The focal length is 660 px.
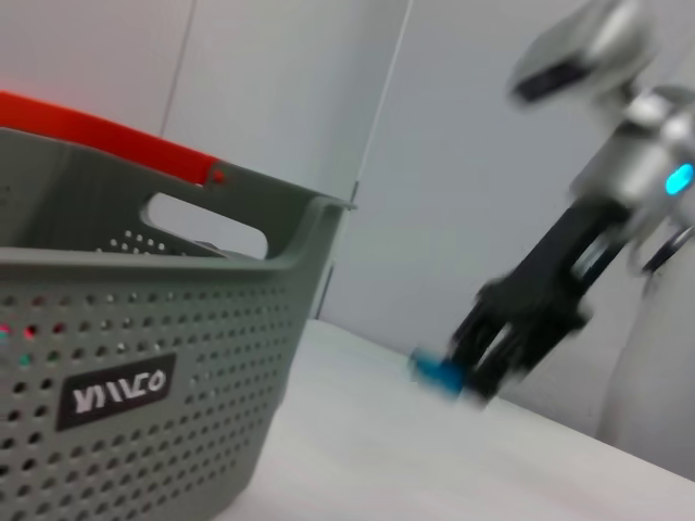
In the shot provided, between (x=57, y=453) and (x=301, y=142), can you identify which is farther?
(x=301, y=142)

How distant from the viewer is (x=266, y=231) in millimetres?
450

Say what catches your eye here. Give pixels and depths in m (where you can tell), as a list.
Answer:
- block [437,373]
- bin [142,358]: 0.268 m

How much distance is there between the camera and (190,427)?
1.036 feet

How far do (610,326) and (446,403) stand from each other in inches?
9.35

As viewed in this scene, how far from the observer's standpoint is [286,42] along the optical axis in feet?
2.396

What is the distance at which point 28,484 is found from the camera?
23.8 centimetres

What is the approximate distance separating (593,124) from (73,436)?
0.748m

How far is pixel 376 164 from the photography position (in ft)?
3.082

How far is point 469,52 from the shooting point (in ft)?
2.904

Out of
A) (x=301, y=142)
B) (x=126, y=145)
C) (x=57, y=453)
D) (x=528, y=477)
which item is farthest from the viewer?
(x=301, y=142)

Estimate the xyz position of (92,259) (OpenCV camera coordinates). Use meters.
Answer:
(-0.083, -0.002, 0.222)

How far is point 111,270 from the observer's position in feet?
0.769

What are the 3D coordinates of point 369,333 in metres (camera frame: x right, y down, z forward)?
(0.041, 0.099, 0.946)

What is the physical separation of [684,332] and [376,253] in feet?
1.307

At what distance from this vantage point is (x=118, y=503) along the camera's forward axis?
0.289 m

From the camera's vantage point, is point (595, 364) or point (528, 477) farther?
point (595, 364)

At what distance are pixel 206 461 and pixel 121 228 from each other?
225 millimetres
